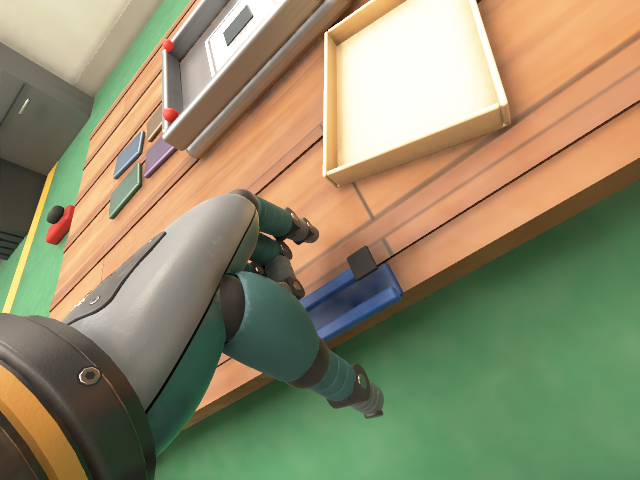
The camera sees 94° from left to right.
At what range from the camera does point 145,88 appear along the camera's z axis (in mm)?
737

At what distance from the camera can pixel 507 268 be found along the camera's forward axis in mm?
304

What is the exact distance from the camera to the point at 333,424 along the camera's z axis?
0.354 meters

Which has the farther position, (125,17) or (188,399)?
(125,17)

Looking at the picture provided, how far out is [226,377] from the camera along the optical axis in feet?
0.846

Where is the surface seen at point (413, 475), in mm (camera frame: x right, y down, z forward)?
(91, 229, 291)

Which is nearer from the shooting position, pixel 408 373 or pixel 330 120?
pixel 330 120

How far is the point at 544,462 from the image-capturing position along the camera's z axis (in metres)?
0.243

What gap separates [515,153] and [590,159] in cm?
3.4

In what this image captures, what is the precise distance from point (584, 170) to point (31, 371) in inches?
8.86

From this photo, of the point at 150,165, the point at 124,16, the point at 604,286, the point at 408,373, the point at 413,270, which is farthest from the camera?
the point at 124,16

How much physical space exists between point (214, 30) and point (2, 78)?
6.865 ft

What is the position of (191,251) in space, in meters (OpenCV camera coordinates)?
(-0.040, 0.004, 0.094)

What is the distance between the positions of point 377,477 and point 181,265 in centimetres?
33.9

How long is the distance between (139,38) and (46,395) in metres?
2.519

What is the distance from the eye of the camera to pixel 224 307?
0.301 ft

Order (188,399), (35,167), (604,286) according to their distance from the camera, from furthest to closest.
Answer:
(35,167)
(604,286)
(188,399)

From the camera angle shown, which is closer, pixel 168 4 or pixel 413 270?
pixel 413 270

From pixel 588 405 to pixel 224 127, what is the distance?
469 mm

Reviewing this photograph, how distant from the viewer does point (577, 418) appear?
241 millimetres

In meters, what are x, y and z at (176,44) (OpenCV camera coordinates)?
(-0.255, -0.347, 0.532)

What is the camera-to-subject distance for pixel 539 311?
0.277 m

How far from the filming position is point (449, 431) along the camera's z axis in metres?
0.287
